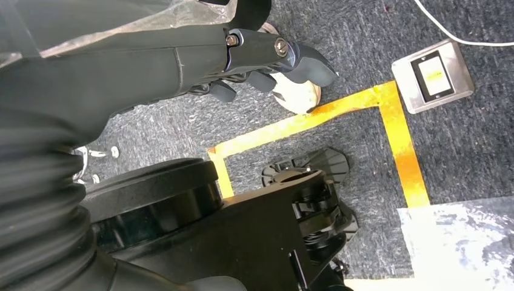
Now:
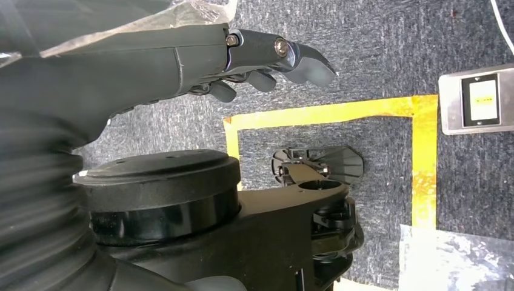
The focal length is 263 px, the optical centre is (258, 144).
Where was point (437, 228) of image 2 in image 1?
[431, 203]
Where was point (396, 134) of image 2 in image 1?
[368, 124]
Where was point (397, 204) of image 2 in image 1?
[388, 190]
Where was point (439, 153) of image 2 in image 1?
[412, 132]
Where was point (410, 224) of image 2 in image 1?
[405, 206]
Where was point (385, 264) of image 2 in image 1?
[394, 252]
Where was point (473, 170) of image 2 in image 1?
[445, 140]
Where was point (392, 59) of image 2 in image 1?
[346, 59]
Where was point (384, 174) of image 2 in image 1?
[369, 165]
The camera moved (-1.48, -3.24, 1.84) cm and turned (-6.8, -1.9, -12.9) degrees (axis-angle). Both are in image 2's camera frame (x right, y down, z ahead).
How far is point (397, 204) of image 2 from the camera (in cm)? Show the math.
Same point in image 1: (388, 190)
Lens distortion: small
Without the rotation = (388, 190) rotated by (6.8, 1.9, 12.9) degrees = (386, 188)
Shift in y = 188 - 204 = -16 px
Pixels from centre = 188 - 144 = 44 px
Depth = (focal length × move down - pixels from centre × move ahead) / shift = (263 × (-3.24) - 44 × 1.84) / (-16) = (-852.12 - 80.96) / (-16) = -933.08 / (-16) = 58.3 cm
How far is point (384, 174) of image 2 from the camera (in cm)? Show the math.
Same point in image 1: (369, 165)
Lens distortion: small
Without the rotation = (369, 165) rotated by (6.8, 1.9, 12.9) degrees = (374, 159)
Shift in y = 159 - 174 = -15 px
Pixels from centre = 159 - 144 = 15 px
Depth = (focal length × move down - pixels from centre × move ahead) / shift = (263 × (-3.24) - 15 × 1.84) / (-15) = (-852.12 - 27.6) / (-15) = -879.72 / (-15) = 58.6 cm
